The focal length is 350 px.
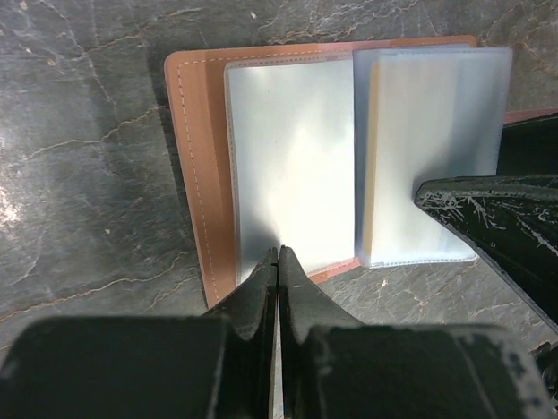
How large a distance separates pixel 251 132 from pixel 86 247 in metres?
0.070

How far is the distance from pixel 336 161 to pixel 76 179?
0.320ft

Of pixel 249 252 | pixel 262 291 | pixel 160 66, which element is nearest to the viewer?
pixel 262 291

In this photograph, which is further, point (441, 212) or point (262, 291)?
point (441, 212)

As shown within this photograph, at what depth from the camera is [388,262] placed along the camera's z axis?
17.0 centimetres

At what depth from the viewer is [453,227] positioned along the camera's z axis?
14.7cm

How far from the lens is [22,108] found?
0.335 ft

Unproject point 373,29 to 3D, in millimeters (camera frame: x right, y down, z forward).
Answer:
(41, -78, 151)

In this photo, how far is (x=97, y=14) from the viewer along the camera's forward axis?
0.105 meters

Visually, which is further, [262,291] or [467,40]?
[467,40]

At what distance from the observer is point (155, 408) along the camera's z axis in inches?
1.12

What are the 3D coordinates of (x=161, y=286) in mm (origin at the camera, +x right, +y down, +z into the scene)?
(-46, 30, 136)

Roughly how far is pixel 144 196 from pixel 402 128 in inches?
4.22

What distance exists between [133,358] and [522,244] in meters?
0.141

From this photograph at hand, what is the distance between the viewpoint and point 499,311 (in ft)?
0.888

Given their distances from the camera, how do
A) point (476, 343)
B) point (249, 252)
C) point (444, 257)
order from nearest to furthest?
point (476, 343) < point (249, 252) < point (444, 257)

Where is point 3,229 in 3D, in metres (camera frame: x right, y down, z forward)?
(-0.085, 0.006, 0.107)

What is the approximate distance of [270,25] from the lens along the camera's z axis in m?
0.130

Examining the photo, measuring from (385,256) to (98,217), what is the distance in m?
0.125

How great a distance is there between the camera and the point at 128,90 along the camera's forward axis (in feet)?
0.373

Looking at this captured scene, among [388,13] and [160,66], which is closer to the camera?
[160,66]

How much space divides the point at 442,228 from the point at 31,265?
166 millimetres

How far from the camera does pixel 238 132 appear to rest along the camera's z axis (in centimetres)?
12.8
